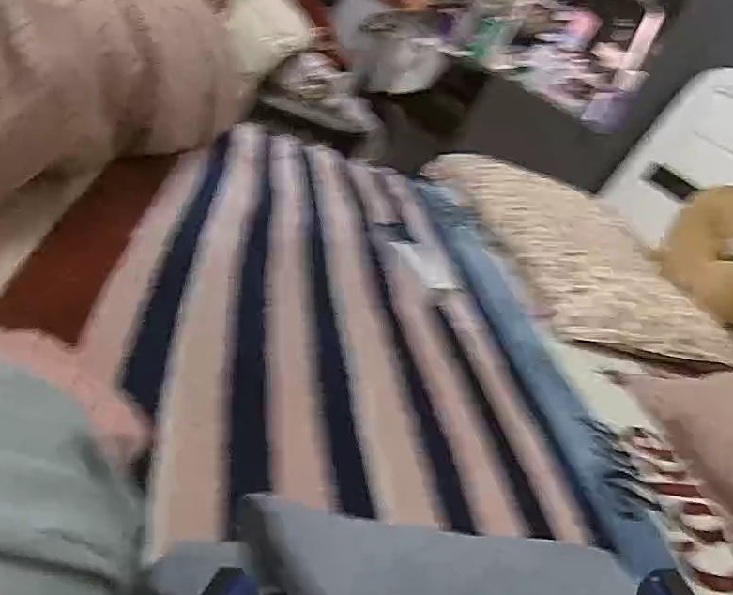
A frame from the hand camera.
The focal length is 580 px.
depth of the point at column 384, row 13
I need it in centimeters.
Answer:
Depth: 248.2 centimeters.
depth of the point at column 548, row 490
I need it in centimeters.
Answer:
Somewhere near 41.8 centimeters.
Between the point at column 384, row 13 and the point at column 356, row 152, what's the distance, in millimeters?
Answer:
About 1137 millimeters apart.
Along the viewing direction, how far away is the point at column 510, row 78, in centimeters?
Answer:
It's 120.0 centimeters away.
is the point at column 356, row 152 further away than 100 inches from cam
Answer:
No.
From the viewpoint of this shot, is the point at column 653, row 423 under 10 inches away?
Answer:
No.
